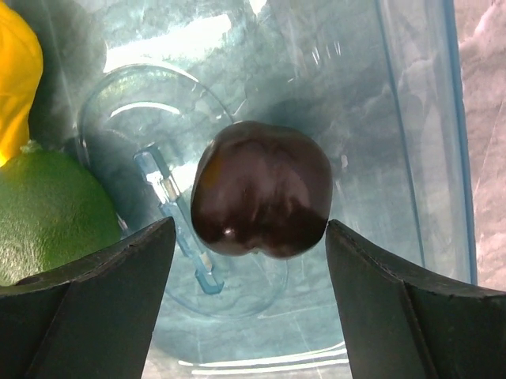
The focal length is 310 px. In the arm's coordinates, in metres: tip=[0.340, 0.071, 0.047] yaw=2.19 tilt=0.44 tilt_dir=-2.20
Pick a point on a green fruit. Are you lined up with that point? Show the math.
Green fruit: pixel (58, 219)
Going straight down, the gripper lands at: (248, 226)
Offset right in the picture ≈ -0.088 m
Offset up in the picture ≈ 0.005 m
Picture right, in the arm's axes = (cos(yaw), sin(yaw)) = (cos(2.19), sin(2.19)) = (-0.580, 0.814)
Picture up, in the arm's axes = (-sin(yaw), cos(yaw)) = (-0.814, -0.580)
Move = offset right × picture right + offset up × picture up = -0.088 × (-0.580, 0.814) + 0.005 × (-0.814, -0.580) = (0.047, -0.075) m
Goal = tip + move = (0.340, 0.071) + (0.047, -0.075) = (0.387, -0.004) m
Length of the move = √(0.047² + (-0.075)²) = 0.089 m
Lined up (within 0.02 m)? 0.089 ≥ 0.02, so no
